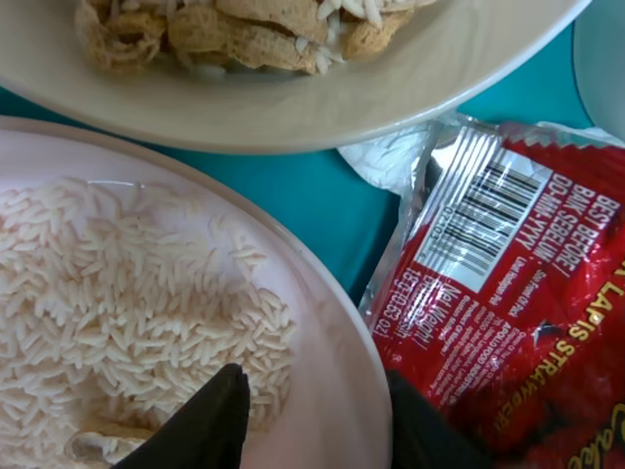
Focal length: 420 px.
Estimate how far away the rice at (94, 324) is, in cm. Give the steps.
Actual span ~ 5.8 cm
Edges: (70, 179), (110, 419)
Span in pixels = sqrt((110 - 70)**2 + (419 - 179)**2) = 243 px
Distance = focal length * actual span / span in pixels = 420 * 5.8 / 243 = 10.0 cm
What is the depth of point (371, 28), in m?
0.077
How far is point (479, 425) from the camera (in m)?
0.107
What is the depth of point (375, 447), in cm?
8.8
